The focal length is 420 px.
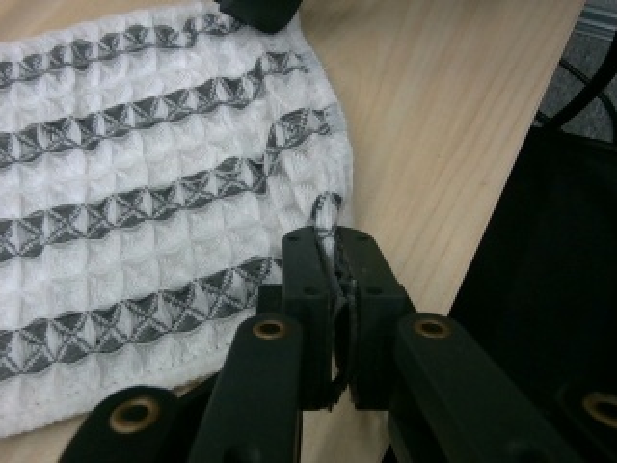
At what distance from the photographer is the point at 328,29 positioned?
15.4 cm

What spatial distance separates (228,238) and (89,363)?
48 millimetres

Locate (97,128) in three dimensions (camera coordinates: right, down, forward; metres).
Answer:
(-0.070, -0.034, 0.136)

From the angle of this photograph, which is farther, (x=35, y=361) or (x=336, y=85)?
(x=336, y=85)

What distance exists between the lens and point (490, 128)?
0.435 feet

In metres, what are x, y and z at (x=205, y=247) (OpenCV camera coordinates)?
(-0.029, 0.005, 0.115)

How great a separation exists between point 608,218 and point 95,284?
22.6 centimetres

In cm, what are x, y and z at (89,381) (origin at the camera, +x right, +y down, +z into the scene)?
(-5.6, 3.8, 10.4)

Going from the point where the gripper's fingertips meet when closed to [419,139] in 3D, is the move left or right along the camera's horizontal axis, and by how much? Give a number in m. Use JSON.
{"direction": "right", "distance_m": 0.030}

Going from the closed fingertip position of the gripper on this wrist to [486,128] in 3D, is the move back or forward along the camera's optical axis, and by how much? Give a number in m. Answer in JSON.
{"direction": "forward", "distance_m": 0.019}

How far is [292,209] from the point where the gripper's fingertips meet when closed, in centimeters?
1.7

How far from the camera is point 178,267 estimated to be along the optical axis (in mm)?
114

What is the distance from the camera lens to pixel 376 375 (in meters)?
0.076

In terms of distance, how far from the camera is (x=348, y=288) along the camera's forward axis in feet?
0.267

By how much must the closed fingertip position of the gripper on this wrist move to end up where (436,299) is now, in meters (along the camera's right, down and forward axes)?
(0.029, 0.011, -0.001)

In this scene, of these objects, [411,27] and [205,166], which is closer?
[205,166]

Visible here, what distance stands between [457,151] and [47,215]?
12.7cm

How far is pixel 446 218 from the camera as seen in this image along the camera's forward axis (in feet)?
0.399

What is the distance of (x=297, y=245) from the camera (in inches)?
3.57

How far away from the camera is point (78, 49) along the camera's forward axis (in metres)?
0.152

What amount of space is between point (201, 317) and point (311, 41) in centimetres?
10.6

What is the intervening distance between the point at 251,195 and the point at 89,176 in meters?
0.053

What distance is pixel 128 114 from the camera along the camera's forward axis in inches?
5.40

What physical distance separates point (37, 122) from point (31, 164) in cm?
1.7

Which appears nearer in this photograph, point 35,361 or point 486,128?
point 35,361
